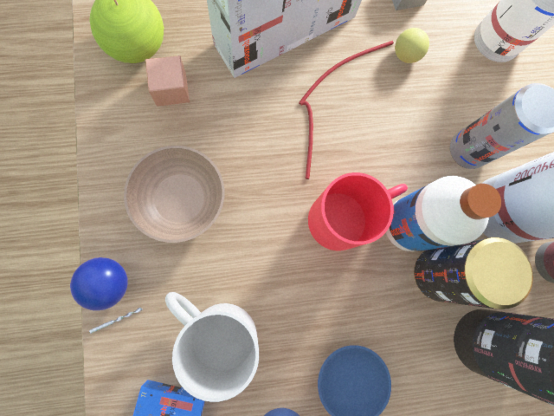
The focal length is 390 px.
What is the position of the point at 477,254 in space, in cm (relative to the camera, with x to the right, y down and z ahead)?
(18.6, 4.3, 35.8)

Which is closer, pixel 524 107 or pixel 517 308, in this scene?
pixel 524 107

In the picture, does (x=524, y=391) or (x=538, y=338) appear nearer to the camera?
(x=538, y=338)

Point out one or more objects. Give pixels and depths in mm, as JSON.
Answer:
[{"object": "can", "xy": [505, 127], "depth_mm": 397}, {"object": "cube", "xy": [167, 81], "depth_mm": 452}]

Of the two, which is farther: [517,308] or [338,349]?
[517,308]

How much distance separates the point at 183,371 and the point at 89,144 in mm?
296

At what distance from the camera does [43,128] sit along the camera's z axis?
127.9cm

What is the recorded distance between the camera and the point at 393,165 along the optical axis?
497 mm

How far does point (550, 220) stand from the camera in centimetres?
38.0

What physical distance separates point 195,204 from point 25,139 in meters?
1.106

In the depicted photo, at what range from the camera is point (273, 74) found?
0.508 metres

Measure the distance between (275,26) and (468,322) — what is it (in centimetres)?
40.9

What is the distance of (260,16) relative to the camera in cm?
41.0

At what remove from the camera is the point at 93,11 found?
433mm

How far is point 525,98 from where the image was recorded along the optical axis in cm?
37.7

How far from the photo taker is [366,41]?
526 mm

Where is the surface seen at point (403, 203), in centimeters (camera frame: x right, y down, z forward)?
(14.2, -0.5, 43.1)

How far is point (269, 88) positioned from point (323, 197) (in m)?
0.193
